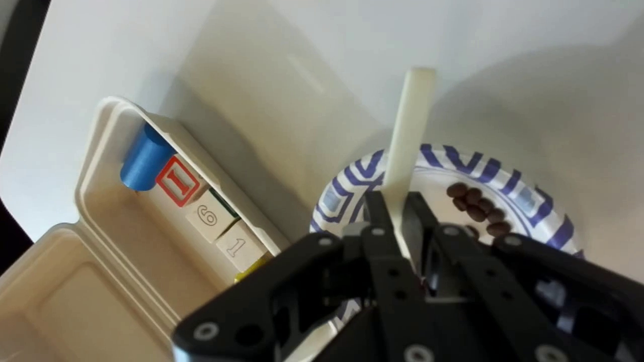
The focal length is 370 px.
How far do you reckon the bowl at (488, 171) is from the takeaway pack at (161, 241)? 29.5 cm
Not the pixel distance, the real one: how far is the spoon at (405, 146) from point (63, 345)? 40.7 cm
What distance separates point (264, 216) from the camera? 28.9 cm
